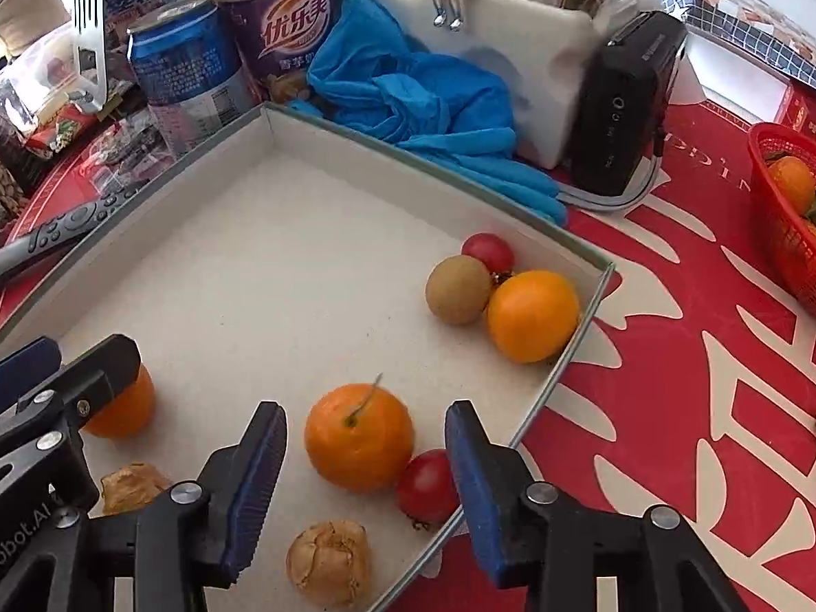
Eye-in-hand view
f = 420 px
Query: How far would I have to move to get from the cherry tomato near (492, 250) to the brown kiwi-like fruit near (458, 287) in a straight line (cm)?
Result: 2.8
Query: The brown kiwi-like fruit near (458, 287) — how wide is it in reality (cm)?
Result: 2.4
